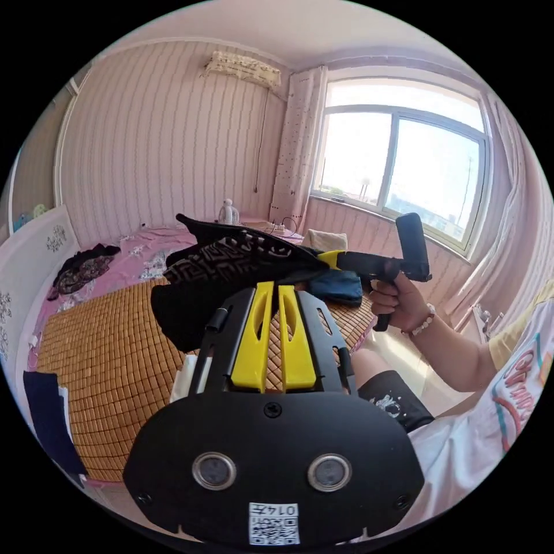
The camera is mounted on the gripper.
* **nearer item, pixel (161, 172) vs pixel (168, 369):** pixel (168, 369)
* **pixel (354, 146) ↔ pixel (168, 369) distance:** 2.54 metres
* **pixel (196, 158) distance to camera:** 1.36 metres
* **pixel (354, 146) distance from viewpoint:** 1.46 metres
* **estimated 3D distance, pixel (161, 172) to pixel (196, 158):** 0.41 metres
